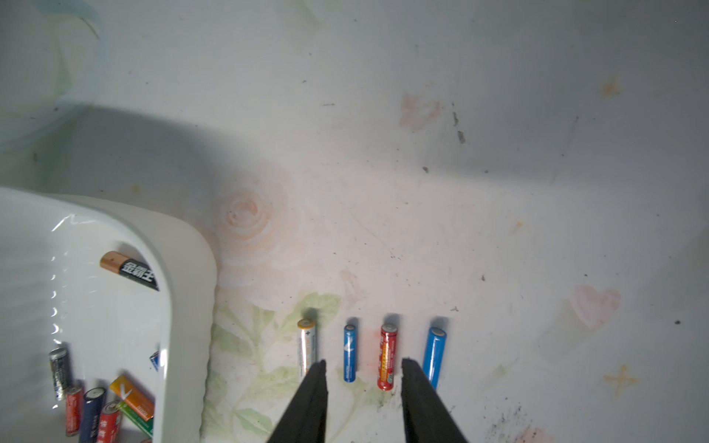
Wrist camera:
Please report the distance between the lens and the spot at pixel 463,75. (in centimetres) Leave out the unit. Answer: 17.7
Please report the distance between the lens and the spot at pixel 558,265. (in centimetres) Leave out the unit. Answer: 19.3
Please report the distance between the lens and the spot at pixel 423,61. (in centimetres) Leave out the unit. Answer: 17.7
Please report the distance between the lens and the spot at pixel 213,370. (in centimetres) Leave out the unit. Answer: 22.1
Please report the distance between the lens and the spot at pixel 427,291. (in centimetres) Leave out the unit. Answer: 20.2
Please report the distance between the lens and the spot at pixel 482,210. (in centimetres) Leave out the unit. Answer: 19.0
